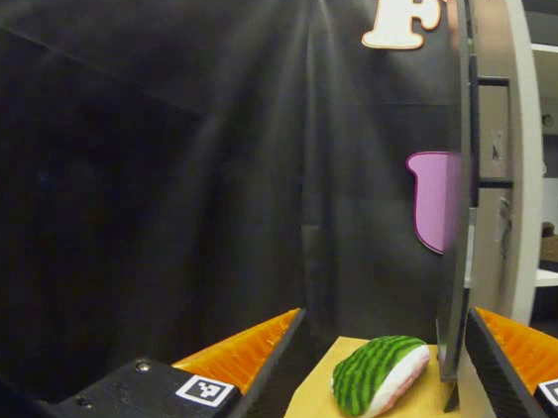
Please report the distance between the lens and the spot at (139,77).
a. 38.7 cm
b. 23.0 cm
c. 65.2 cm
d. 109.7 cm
a. 38.7 cm

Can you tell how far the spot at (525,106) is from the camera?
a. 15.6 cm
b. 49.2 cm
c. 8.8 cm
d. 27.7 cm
a. 15.6 cm

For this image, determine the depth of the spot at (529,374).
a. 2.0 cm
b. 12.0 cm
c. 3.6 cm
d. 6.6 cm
d. 6.6 cm

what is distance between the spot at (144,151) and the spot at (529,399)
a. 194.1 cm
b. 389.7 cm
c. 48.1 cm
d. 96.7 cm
c. 48.1 cm

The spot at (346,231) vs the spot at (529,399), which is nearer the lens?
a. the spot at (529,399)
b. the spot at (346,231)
a. the spot at (529,399)

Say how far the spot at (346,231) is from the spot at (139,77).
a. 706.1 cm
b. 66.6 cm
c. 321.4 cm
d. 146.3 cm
b. 66.6 cm

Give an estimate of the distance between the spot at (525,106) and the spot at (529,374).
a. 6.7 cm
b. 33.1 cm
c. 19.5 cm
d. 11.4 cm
c. 19.5 cm

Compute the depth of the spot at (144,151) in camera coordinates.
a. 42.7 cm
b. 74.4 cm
a. 42.7 cm

